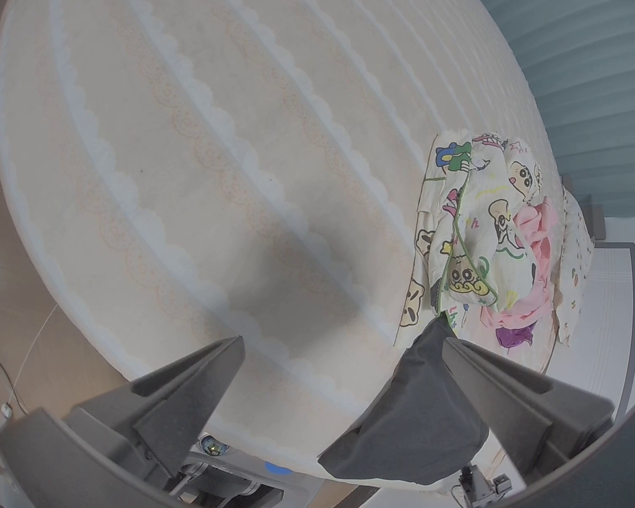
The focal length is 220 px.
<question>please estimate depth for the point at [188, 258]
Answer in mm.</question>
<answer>126 millimetres.</answer>
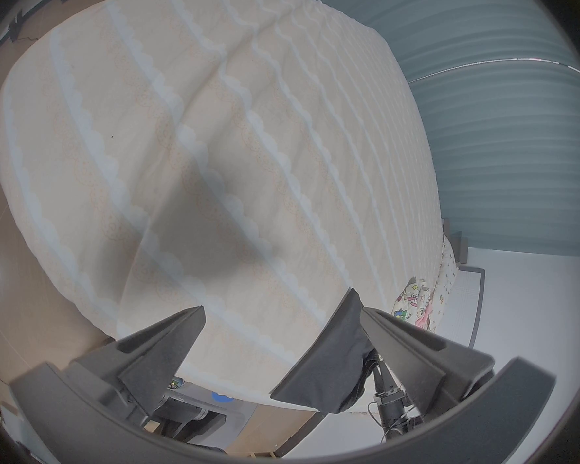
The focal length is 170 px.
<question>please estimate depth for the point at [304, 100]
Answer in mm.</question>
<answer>198 millimetres.</answer>
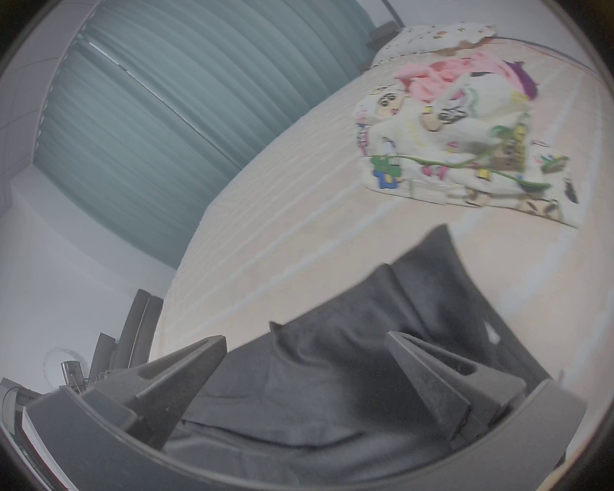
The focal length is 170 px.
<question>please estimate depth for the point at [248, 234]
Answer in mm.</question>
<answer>389 millimetres.</answer>
